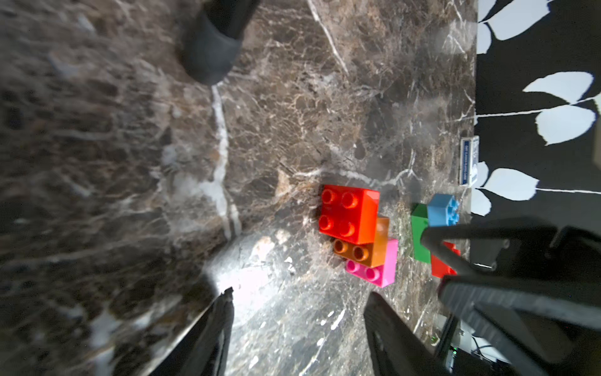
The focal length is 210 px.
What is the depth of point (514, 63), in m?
0.49
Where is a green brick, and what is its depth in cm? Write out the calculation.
Location: (420, 213)
Opposite edges: (418, 204), (422, 261)
Span in the image = √((422 − 418)² + (261 − 204)²) = 57 px
True span ≈ 7.1 cm
Depth = focal length × true span ÷ span in the image = 210 × 7.1 ÷ 57 = 26.2 cm
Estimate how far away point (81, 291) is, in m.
0.07
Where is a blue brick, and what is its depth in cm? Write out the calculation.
Location: (443, 216)
Opposite edges: (427, 210), (457, 210)
Span in the image = 457 − 427 = 30 px
True span ≈ 3.5 cm
Depth = focal length × true span ÷ span in the image = 210 × 3.5 ÷ 30 = 24.5 cm
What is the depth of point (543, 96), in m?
0.47
